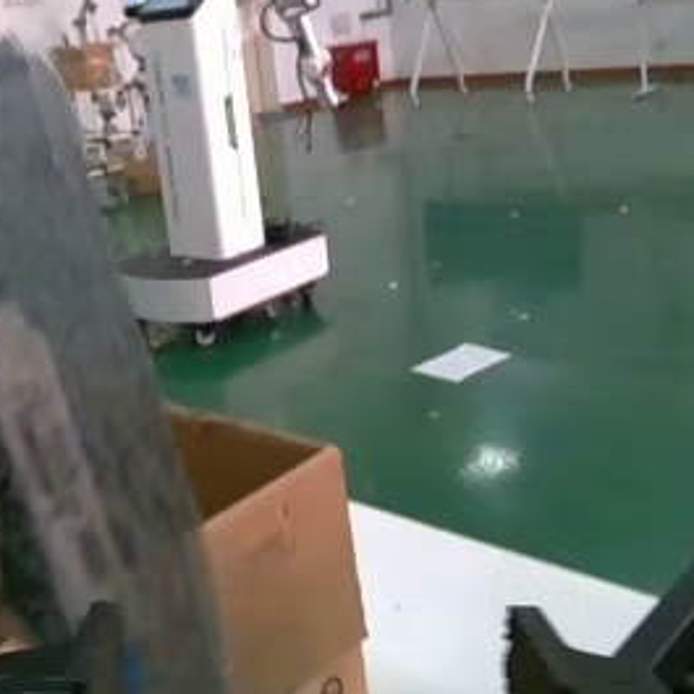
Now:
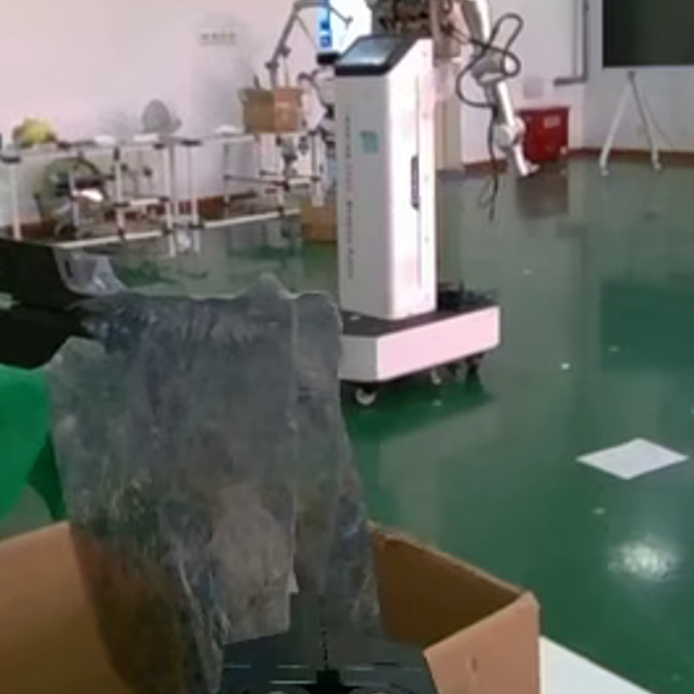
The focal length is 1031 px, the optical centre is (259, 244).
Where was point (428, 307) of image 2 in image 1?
[256, 243]
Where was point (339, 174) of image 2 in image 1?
[156, 122]
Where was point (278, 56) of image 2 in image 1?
[85, 12]
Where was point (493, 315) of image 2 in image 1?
[321, 244]
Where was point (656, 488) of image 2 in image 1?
[484, 387]
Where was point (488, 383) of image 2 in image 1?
[322, 310]
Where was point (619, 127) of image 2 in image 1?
[425, 55]
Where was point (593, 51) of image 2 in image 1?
out of view
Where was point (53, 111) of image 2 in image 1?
out of view
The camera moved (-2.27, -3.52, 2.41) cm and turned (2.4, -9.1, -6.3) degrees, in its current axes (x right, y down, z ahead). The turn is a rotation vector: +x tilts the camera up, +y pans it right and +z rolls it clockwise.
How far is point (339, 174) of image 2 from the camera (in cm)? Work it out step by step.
Match in image 1: (156, 122)
Lens distortion: small
Without the rotation = (156, 122) rotated by (-2.4, 9.1, 6.3) degrees = (331, 164)
Disparity in y = 164 - 174 = -10 px
Pixels from centre = 164 - 244 = -80 px
Depth = (focal length × move down - pixels from centre × move ahead) / disparity = (1031 × (-3.52) - (-80) × 2.41) / (-10) = (-3629.12 - (-192.8)) / (-10) = -3436.32 / (-10) = 343.6 cm
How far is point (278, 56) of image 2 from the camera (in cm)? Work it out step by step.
Match in image 1: (85, 12)
Lens distortion: small
Without the rotation = (85, 12) rotated by (-2.4, 9.1, 6.3) degrees = (274, 51)
Disparity in y = 51 - 56 = -5 px, too small to triangulate
Depth by eye ≈ 667.2 cm
